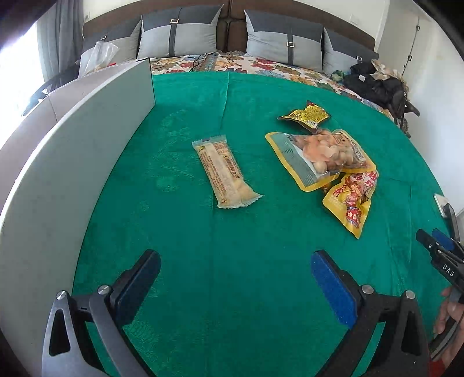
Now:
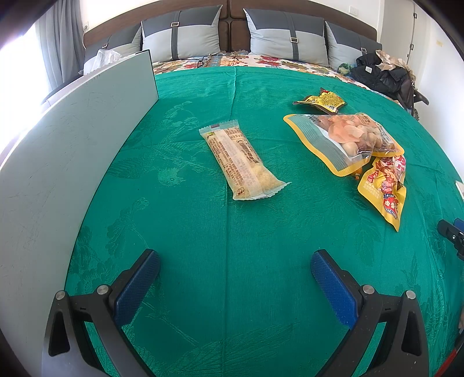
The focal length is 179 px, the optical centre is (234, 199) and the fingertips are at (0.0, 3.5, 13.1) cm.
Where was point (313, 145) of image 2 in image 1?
[288, 162]
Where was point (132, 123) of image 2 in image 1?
[132, 128]
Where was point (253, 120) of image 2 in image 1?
[240, 134]
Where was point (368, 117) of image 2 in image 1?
[344, 136]
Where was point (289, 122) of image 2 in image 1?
[270, 140]
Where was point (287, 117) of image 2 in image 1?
[269, 135]
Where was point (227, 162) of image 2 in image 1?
[214, 176]
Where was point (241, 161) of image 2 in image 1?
[225, 176]
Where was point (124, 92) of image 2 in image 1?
[126, 102]
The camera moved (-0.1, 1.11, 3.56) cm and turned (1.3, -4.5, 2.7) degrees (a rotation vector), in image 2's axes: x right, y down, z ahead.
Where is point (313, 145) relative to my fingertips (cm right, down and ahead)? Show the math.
In image 1: (288, 162)
Lens distortion: too large to triangulate
Depth ≈ 15.0 cm
Right of the camera ≈ 7.4 cm
Down from the camera ≈ -5.0 cm
From the fingertips = (right, down, depth) − fingertips = (7.4, -5.0, 15.0) − (0.0, 3.5, 13.1) = (7.4, -8.5, 1.9) cm
Would closing now pinch that exact spot? no
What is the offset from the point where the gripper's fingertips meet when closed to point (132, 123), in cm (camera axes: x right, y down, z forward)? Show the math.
In image 1: (132, 128)
Lens distortion: too large to triangulate
Depth ≈ 19.9 cm
Right of the camera ≈ -13.8 cm
Down from the camera ≈ -10.3 cm
From the fingertips = (right, down, depth) − fingertips = (-13.8, -10.3, 19.9) − (0.0, 3.5, 13.1) = (-13.8, -13.8, 6.8) cm
Would closing now pinch that exact spot? no
